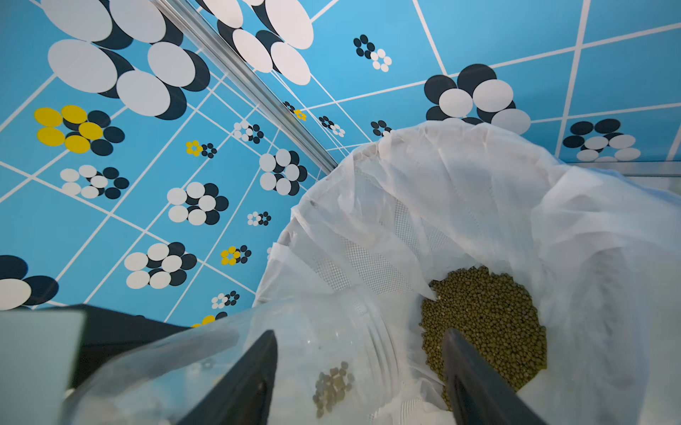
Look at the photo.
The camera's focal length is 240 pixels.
Give the distance from the end effector fingertips to the white bag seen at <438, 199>. A rough figure will do. Answer: 17 cm.
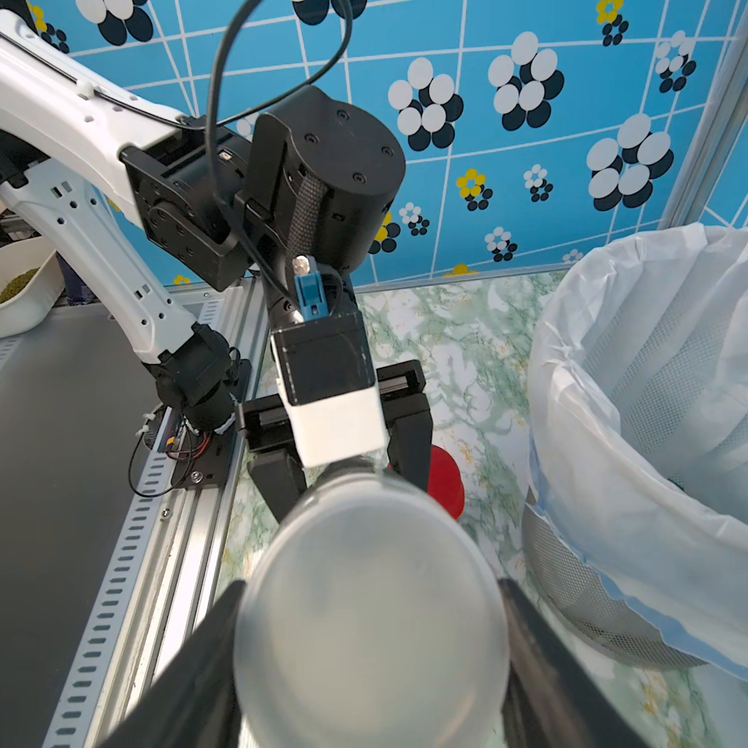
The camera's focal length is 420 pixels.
Give the distance from the end effector fingertips to the white plastic bag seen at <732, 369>. A rough figure will do. Answer: 38 cm.
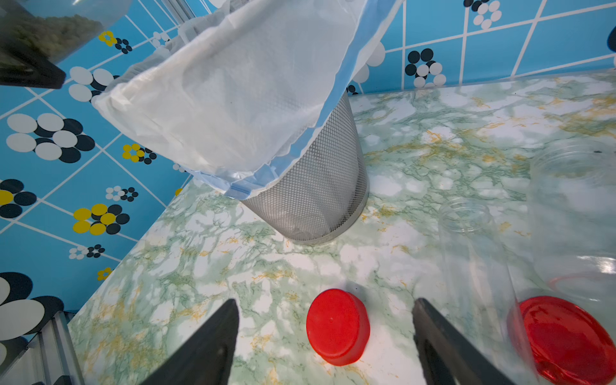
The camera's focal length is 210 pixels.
Give the distance from the end effector fingertips to the white bag seen at <229, 108>. A rough figure will do. Answer: 13 cm.
